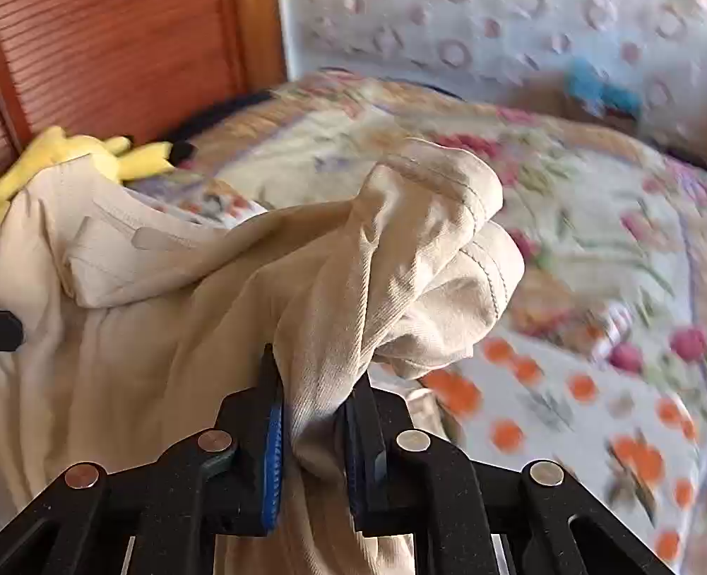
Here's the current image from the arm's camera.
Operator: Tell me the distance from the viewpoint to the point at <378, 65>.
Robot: about 1.89 m
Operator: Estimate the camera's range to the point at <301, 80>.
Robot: about 1.26 m
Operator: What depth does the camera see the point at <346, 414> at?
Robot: about 0.09 m
